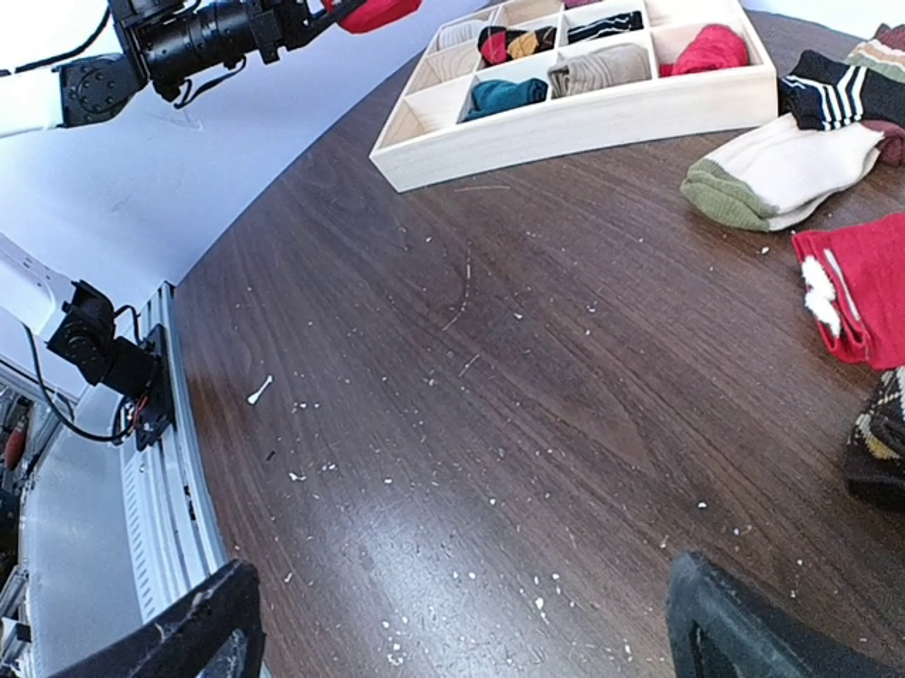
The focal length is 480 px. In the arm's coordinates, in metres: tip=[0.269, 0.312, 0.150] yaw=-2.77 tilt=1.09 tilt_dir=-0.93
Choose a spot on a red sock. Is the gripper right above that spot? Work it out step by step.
Red sock: at (856, 300)
Spot straight below the gripper: (602, 605)
Gap right in the picture ≈ 0.163 m
Gap up in the picture ≈ 0.113 m
Picture right, in the arm's axes = (cos(yaw), sin(yaw)) = (cos(-2.77), sin(-2.77)) = (-0.932, -0.363)
Picture up, in the arm's axes = (-sin(yaw), cos(yaw)) = (0.363, -0.932)
Move = gap right × picture right + gap up × picture up = 0.163 × (-0.932, -0.363) + 0.113 × (0.363, -0.932) = (-0.111, -0.164) m
Goal = tip + move = (0.269, 0.312) + (-0.111, -0.164) = (0.158, 0.148) m
Length of the move = √((-0.111)² + (-0.164)²) = 0.198 m
Lined up (within 0.02 m)? 0.198 ≥ 0.02, so no
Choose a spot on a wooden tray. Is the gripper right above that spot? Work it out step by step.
Wooden tray: at (426, 147)
Spot straight below the gripper: (602, 605)
Gap right in the picture ≈ -0.075 m
Gap up in the picture ≈ 0.345 m
Picture right, in the arm's axes = (cos(yaw), sin(yaw)) = (cos(-2.77), sin(-2.77)) = (-0.932, -0.363)
Picture up, in the arm's axes = (-sin(yaw), cos(yaw)) = (0.363, -0.932)
Move = gap right × picture right + gap up × picture up = -0.075 × (-0.932, -0.363) + 0.345 × (0.363, -0.932) = (0.195, -0.294) m
Goal = tip + move = (0.269, 0.312) + (0.195, -0.294) = (0.464, 0.018) m
Length of the move = √(0.195² + (-0.294)²) = 0.353 m
Lined up (within 0.02 m)? 0.353 ≥ 0.02, so no
